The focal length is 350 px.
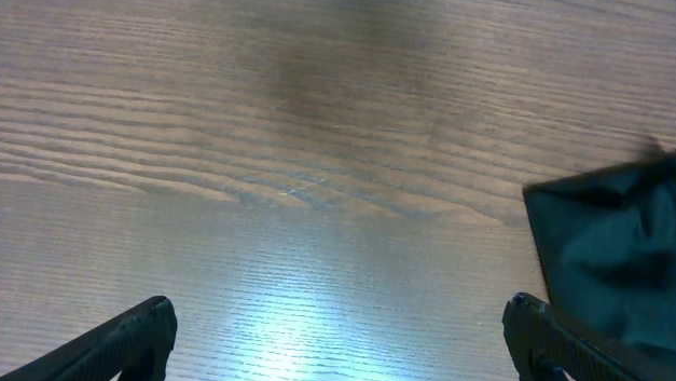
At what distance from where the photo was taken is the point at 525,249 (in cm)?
29.3

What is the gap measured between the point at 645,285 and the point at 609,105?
0.516 feet

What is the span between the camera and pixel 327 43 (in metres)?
0.291

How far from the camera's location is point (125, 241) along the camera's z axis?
0.282 meters

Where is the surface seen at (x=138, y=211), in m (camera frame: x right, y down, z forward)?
(-0.161, 0.017, 0.283)

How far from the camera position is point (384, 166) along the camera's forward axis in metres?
0.290

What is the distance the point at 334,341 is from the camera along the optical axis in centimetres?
28.6

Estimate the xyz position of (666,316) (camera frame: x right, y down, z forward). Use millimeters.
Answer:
(279, 107, 291)

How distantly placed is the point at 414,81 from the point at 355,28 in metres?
0.067

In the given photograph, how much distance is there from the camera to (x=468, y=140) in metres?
0.293

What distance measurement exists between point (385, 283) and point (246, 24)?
243 mm

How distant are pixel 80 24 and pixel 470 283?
386 mm

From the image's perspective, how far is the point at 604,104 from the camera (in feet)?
0.978

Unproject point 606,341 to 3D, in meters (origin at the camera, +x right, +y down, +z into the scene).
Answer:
(0.051, 0.029, 0.065)

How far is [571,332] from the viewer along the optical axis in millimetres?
70

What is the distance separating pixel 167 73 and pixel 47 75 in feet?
0.314

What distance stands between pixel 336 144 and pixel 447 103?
0.100m

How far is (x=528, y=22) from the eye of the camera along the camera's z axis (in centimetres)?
29.7
